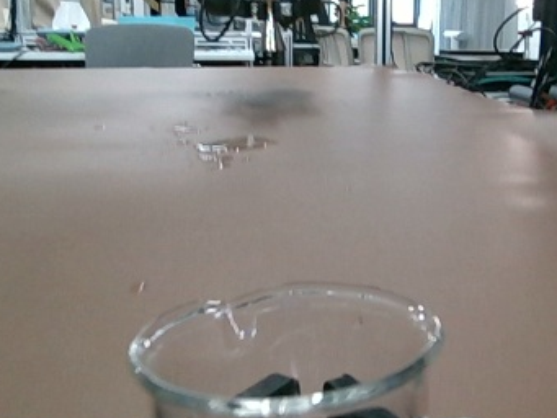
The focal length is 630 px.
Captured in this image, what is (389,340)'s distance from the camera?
13.1 centimetres

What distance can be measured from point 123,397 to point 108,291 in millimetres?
92

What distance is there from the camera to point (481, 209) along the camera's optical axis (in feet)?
1.358

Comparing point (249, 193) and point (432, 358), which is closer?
point (432, 358)

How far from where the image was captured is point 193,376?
0.401 ft

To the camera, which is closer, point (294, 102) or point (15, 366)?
point (15, 366)

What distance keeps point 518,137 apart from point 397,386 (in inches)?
24.40

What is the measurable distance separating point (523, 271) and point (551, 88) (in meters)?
0.822

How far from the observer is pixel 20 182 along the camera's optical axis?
518mm

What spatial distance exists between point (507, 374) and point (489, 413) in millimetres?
26

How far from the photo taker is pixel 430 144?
64.2 centimetres

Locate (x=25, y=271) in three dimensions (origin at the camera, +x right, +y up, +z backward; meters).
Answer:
(-0.124, -0.030, -0.335)

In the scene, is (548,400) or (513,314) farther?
(513,314)

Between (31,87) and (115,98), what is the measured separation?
277 millimetres

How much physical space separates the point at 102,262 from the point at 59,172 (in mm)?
227

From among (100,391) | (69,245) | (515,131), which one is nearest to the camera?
(100,391)

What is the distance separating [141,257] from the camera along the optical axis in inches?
13.77

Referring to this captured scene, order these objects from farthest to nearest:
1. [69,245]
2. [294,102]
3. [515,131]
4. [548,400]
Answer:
[294,102], [515,131], [69,245], [548,400]

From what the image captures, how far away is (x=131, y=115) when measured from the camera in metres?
0.861

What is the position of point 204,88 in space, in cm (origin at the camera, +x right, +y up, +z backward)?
(-13.3, 22.3, -118.0)

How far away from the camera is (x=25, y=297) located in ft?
0.998

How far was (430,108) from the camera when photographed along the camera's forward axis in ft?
2.997

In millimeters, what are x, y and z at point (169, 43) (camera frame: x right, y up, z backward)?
(-445, 686, -2627)
